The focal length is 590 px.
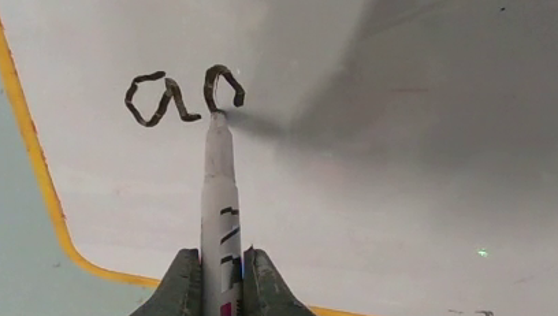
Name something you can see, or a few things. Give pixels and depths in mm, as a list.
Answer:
- marker (218,178): 160 mm
- whiteboard (491,166): 176 mm

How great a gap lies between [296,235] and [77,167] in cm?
8.2

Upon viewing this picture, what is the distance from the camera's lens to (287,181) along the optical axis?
19.4 centimetres

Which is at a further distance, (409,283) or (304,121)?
(409,283)

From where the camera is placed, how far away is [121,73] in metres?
0.176

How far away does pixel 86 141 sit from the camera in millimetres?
197

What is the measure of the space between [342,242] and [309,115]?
0.056m

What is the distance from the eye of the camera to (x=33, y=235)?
0.894ft

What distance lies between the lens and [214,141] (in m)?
0.173

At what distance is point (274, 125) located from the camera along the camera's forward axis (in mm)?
179

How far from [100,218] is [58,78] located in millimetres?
64

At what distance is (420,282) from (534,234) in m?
0.043

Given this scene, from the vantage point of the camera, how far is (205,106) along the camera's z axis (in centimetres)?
17.9

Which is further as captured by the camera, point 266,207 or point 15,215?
point 15,215

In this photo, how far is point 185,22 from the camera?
0.161m

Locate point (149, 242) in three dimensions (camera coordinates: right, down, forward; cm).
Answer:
(-5.2, 3.4, 22.8)

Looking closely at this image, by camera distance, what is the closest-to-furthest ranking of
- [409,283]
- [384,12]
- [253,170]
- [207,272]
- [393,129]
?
1. [207,272]
2. [384,12]
3. [393,129]
4. [253,170]
5. [409,283]

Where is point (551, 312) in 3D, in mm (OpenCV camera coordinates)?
(95, 55, 212)
